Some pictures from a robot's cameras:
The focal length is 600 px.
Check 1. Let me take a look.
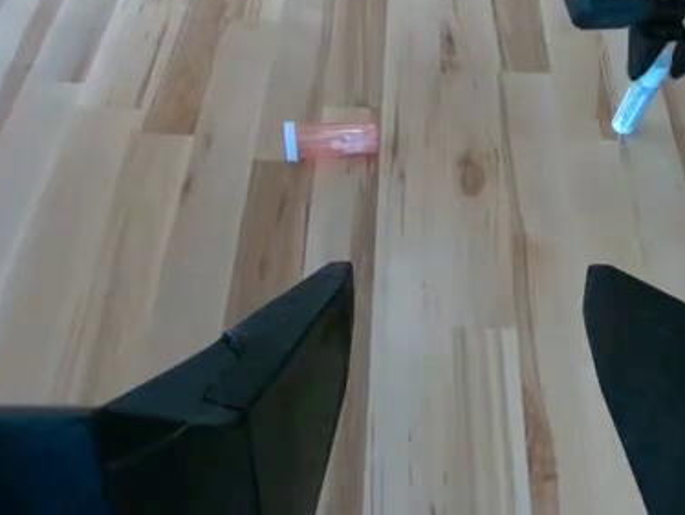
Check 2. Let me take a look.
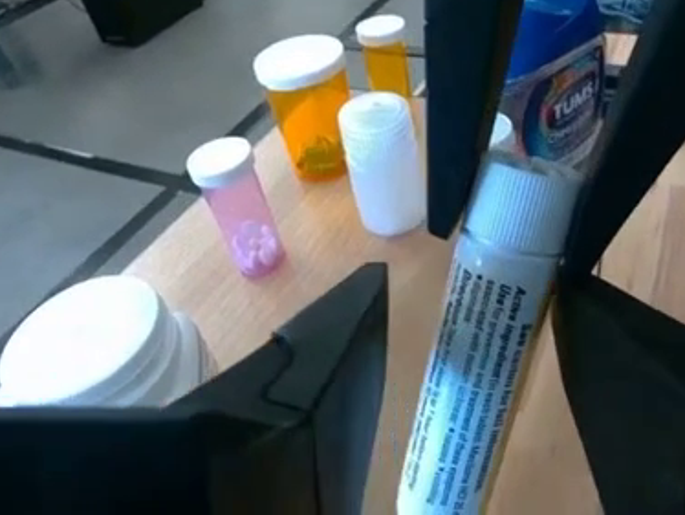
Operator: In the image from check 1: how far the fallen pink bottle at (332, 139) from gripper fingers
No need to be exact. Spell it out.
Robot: Thirty-three centimetres
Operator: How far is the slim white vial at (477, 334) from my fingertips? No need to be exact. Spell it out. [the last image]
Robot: One centimetre
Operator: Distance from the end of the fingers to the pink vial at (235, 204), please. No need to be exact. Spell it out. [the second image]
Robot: Seventeen centimetres
